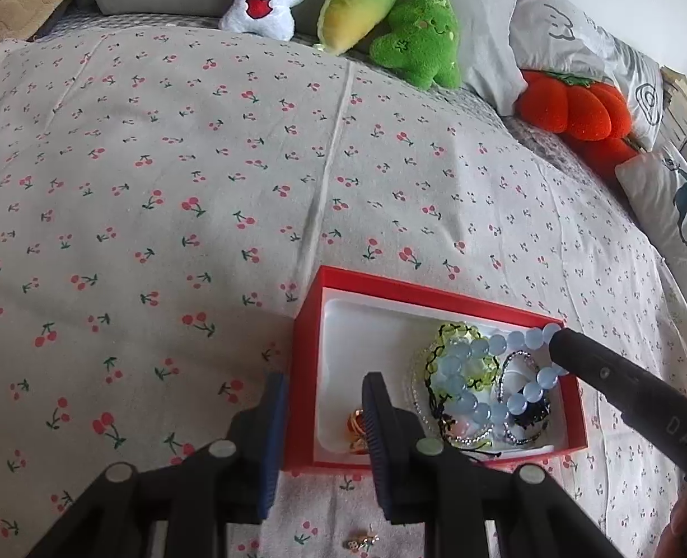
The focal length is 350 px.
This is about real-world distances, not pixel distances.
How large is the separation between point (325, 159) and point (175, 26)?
15.38 inches

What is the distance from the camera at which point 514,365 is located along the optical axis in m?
0.185

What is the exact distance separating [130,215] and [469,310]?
22.4 centimetres

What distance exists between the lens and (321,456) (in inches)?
4.87

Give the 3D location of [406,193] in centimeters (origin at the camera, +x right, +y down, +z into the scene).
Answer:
(5.7, -7.7, 30.2)

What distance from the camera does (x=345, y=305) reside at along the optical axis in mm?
174

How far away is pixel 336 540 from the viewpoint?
13.9cm

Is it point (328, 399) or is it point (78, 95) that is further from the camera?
point (78, 95)

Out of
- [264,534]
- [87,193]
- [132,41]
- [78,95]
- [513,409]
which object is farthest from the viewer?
[132,41]

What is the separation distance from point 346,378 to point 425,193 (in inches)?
8.21

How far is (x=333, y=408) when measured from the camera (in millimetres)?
147

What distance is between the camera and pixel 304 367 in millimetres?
154

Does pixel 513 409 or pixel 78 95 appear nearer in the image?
pixel 513 409

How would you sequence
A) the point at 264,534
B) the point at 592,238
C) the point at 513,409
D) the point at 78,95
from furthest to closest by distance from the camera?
the point at 592,238, the point at 78,95, the point at 513,409, the point at 264,534

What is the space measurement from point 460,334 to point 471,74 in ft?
1.986

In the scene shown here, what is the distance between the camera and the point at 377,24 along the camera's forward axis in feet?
1.470

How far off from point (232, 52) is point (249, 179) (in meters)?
0.178

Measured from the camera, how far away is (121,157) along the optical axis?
8.55 inches

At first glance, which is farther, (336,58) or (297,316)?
(336,58)

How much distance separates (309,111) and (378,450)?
0.307 meters

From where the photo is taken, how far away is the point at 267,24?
395 mm

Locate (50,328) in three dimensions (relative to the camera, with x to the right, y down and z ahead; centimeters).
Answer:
(-16.0, 2.5, 13.7)

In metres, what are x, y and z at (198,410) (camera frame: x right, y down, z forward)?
(-0.071, 0.064, 0.149)
